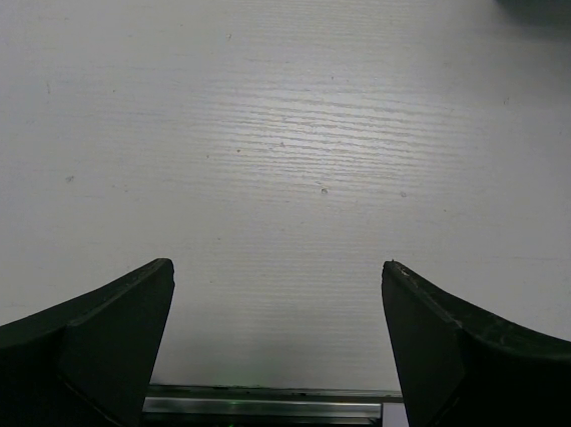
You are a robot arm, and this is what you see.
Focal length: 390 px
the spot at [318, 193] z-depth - 26.5 centimetres
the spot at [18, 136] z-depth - 26.5 centimetres
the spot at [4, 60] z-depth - 26.8 centimetres
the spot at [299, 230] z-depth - 26.3 centimetres
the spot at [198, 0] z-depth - 27.2 centimetres
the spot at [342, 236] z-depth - 26.4 centimetres
